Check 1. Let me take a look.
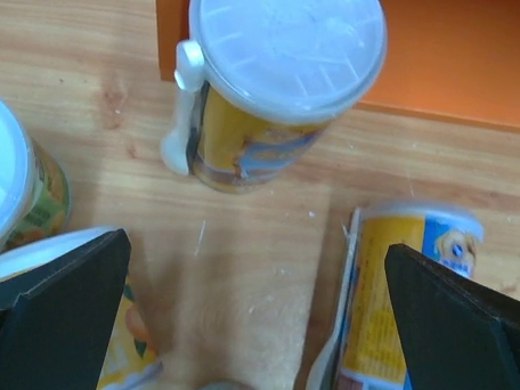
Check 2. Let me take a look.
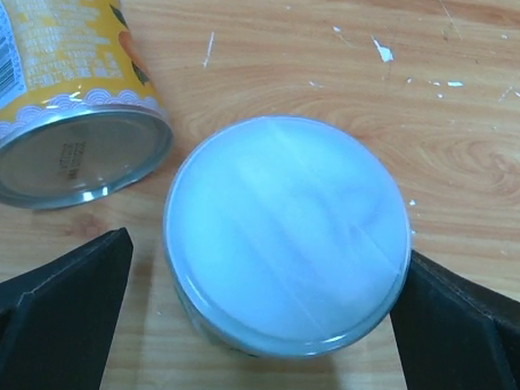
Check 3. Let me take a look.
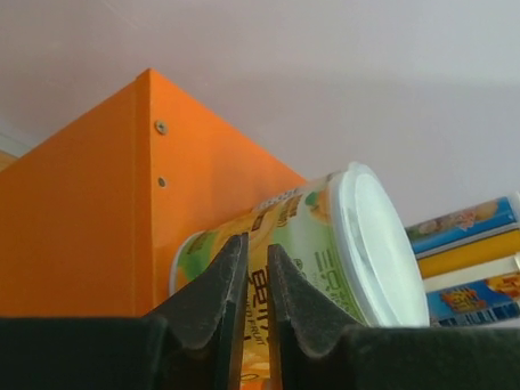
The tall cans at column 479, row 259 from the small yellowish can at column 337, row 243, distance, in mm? Estimated: 163 millimeters.
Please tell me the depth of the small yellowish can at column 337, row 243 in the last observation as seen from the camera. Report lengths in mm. Around 148 millimeters.
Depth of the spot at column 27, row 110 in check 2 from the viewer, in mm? Roughly 125 millimeters from the viewpoint.
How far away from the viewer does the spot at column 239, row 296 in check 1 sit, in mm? Roughly 264 millimeters.
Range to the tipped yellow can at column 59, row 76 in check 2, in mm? Roughly 128 millimeters from the viewpoint.
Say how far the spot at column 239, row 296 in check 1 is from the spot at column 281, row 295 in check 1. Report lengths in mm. It comes to 25 millimeters.
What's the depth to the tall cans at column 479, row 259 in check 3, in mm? 268 millimeters.
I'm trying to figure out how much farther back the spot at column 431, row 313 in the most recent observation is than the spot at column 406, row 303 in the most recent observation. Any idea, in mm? By about 125 millimeters.
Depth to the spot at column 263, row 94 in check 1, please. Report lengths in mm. I'd say 136 millimeters.
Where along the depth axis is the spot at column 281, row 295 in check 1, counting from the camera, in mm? About 269 millimeters.
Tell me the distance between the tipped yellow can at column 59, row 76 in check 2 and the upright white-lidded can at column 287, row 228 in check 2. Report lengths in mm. 79 millimeters or so.
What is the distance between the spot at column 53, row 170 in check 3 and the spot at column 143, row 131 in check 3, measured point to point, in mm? The distance is about 76 millimeters.
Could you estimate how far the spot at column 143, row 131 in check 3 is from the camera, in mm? Depth: 223 millimeters.
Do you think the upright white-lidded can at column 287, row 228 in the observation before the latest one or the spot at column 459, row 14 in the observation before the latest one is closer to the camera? Pretty sure it's the upright white-lidded can at column 287, row 228 in the observation before the latest one.
